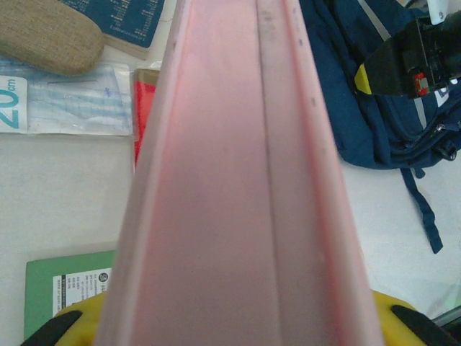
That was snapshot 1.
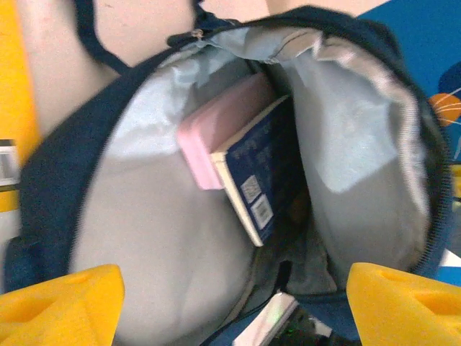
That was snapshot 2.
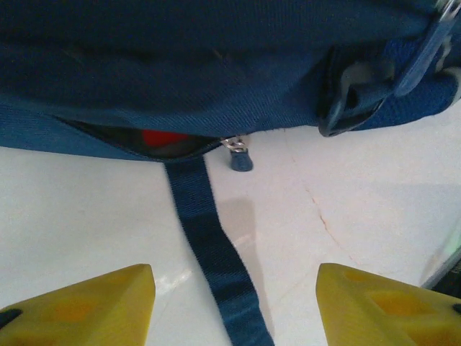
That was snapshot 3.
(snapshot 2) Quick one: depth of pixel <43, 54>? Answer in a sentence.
Relative to the camera, pixel <43, 54> sits at a depth of 25.1 cm.
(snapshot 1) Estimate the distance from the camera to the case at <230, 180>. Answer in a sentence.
The depth at the case at <230, 180> is 7.1 cm.
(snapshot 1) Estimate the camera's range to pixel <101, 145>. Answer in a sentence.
Pixel <101, 145> has a depth from the camera of 25.8 cm.
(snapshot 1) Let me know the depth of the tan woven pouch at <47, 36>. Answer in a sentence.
The z-distance from the camera to the tan woven pouch at <47, 36> is 22.4 cm.
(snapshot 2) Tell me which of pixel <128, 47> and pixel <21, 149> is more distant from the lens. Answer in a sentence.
As for pixel <128, 47> and pixel <21, 149>, the farther away is pixel <128, 47>.
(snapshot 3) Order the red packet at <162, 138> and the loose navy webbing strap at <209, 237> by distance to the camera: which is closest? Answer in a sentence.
Between the red packet at <162, 138> and the loose navy webbing strap at <209, 237>, the one closer to the camera is the red packet.
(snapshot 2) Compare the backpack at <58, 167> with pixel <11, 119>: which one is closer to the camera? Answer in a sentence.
When the backpack at <58, 167> and pixel <11, 119> are compared by distance to the camera, the closer is the backpack at <58, 167>.
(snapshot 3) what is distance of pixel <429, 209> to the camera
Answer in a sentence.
Pixel <429, 209> appears at a camera distance of 28.6 cm.
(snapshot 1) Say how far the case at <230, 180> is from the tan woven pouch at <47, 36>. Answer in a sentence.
The distance from the case at <230, 180> to the tan woven pouch at <47, 36> is 24.0 cm.
